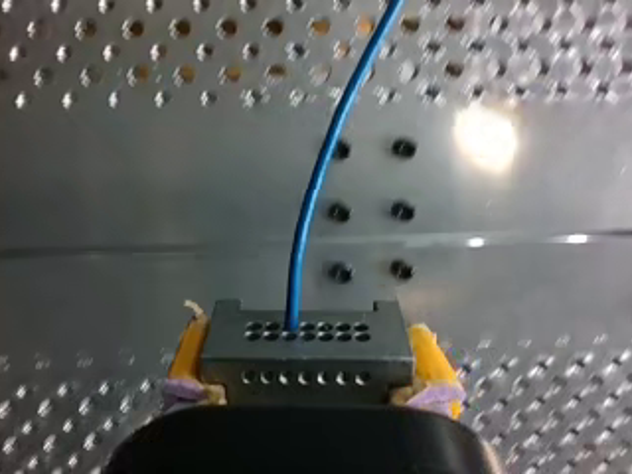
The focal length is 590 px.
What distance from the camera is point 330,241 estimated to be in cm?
28.4

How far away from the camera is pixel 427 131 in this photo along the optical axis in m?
0.28

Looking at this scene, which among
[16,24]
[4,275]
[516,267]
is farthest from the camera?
[516,267]

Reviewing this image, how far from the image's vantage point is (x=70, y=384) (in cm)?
28.7

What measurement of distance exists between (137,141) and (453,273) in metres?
0.16

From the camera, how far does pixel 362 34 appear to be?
266 millimetres

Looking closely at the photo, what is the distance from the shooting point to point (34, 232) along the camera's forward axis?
0.27 meters

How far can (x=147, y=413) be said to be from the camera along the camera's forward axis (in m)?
0.29

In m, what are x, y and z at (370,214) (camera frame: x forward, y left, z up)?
(0.282, -0.026, 0.011)

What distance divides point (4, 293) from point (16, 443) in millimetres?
79

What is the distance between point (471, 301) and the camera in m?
0.30

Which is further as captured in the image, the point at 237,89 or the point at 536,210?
the point at 536,210

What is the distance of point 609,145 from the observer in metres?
0.29

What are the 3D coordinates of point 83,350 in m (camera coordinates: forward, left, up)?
(0.284, 0.112, -0.055)

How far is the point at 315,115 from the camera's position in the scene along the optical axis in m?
0.27

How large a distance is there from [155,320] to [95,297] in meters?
0.03

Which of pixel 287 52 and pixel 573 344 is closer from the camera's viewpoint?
pixel 287 52

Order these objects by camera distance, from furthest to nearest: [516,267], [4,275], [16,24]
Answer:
[516,267] → [4,275] → [16,24]

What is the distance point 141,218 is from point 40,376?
0.09 m

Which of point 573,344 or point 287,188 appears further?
point 573,344

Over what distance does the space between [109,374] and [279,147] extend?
138 mm

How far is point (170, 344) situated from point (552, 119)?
0.21m

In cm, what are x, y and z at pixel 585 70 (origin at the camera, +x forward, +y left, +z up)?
(27.7, -12.2, 7.6)
